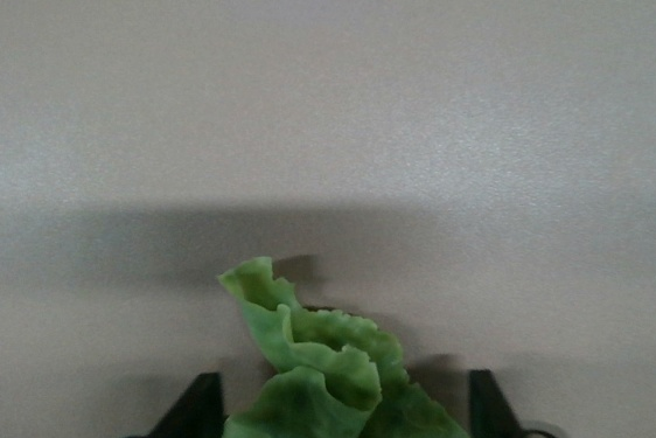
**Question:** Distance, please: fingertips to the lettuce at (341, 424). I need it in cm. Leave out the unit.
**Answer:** 3.2

